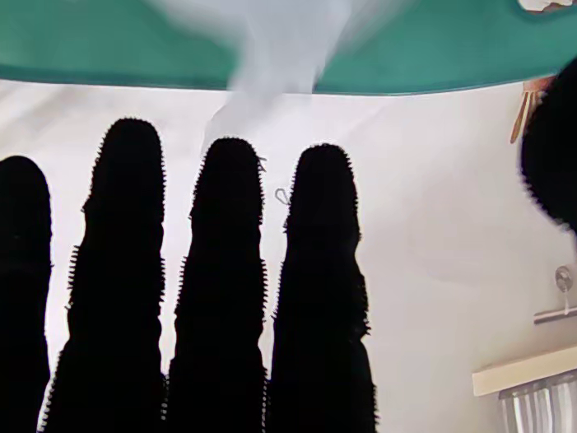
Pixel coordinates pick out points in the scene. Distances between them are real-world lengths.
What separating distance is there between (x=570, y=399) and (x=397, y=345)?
28.7 cm

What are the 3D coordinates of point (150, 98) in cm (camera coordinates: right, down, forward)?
(-12.5, -10.8, 39.0)

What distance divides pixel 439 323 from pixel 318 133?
258 mm

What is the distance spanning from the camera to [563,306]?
65.0 centimetres

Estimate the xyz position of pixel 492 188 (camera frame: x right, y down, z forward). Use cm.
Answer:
(24.0, -3.6, 59.5)

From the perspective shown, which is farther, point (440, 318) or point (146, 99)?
point (440, 318)

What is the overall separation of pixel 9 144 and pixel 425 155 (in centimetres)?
43.6

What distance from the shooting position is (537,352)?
0.625 metres

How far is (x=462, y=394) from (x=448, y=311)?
3.86 inches

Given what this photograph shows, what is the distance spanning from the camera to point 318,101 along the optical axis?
48.4 cm

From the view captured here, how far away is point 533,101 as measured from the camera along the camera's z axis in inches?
24.90

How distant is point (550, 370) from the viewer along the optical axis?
636 mm

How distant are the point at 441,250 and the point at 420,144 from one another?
0.406ft

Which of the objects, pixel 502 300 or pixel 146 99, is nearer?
pixel 146 99

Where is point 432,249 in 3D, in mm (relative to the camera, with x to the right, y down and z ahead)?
(158, 37, 549)

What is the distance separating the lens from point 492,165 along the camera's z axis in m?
0.596

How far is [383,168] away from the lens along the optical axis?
521mm

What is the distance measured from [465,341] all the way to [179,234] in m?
0.364

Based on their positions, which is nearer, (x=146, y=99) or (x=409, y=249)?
(x=146, y=99)

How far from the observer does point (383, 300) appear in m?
0.517

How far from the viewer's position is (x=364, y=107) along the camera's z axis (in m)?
0.511
